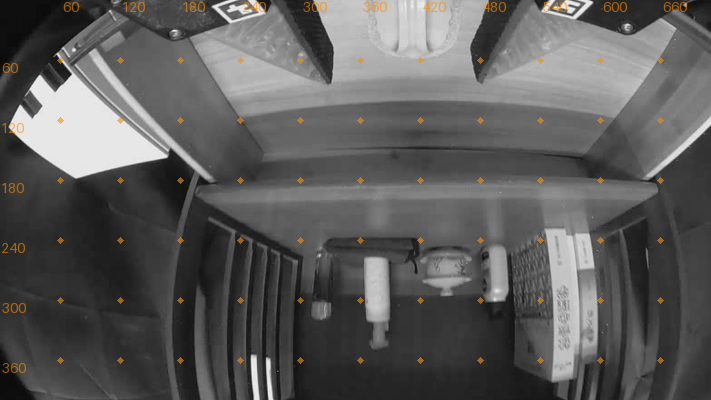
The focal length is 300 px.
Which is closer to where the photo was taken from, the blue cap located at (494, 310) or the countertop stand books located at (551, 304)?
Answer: countertop stand books
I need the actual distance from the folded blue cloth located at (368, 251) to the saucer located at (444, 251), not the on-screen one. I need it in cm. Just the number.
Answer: 12.1
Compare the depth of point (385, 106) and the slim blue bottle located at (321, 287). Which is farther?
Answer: slim blue bottle located at (321, 287)
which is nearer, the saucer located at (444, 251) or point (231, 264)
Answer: point (231, 264)
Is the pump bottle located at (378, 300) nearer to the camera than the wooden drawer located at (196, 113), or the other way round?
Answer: wooden drawer
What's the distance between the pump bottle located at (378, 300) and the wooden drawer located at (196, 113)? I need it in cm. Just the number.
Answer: 41.2
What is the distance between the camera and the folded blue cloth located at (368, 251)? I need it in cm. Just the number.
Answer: 42.9
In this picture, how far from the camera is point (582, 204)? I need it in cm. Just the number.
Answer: 25.8
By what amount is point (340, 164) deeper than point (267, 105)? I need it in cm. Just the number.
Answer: 6.3
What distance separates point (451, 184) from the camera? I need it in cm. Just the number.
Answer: 25.5
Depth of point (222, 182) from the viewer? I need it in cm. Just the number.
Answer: 32.7
